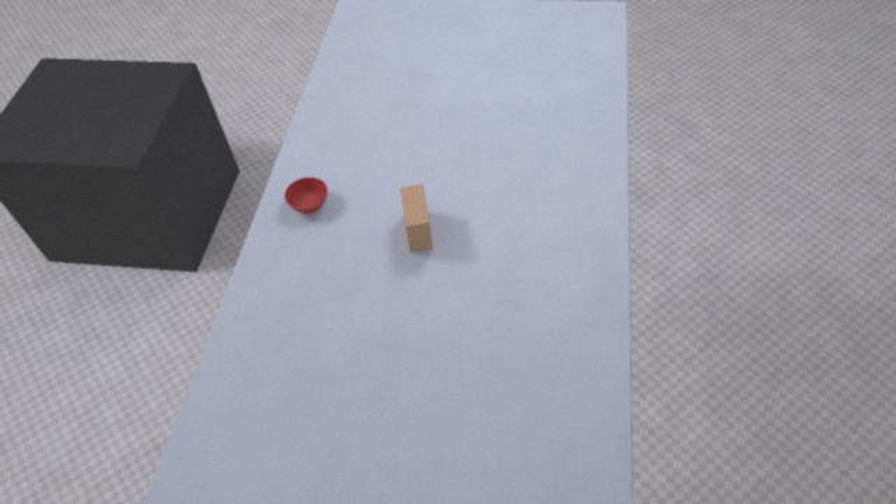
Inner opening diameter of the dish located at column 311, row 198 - 0.058 m
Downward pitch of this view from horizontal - 52°
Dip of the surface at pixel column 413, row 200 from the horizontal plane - 0°
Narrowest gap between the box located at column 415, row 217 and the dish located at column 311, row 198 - 0.110 m
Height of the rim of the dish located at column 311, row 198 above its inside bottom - 0.019 m
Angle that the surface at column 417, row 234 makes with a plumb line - 0°
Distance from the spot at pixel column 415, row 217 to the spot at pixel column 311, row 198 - 0.187 m
